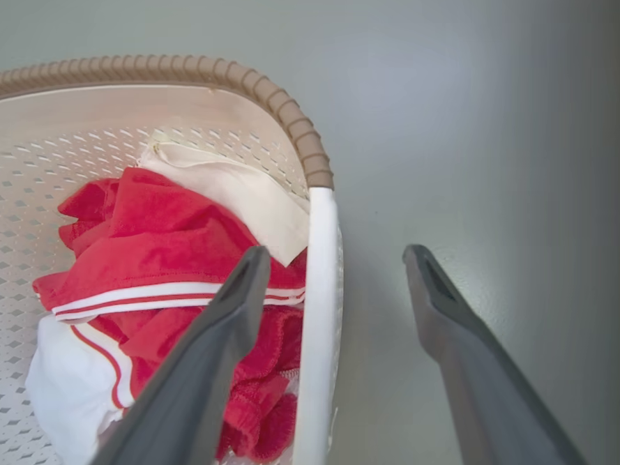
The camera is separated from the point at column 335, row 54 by 28 cm.
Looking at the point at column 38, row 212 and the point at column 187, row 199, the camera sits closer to the point at column 187, row 199.
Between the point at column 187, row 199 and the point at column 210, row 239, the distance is 3 cm.
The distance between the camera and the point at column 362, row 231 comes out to 25 cm.
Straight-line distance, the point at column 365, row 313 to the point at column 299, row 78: 20 cm.
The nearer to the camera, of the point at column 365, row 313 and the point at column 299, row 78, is the point at column 365, row 313.
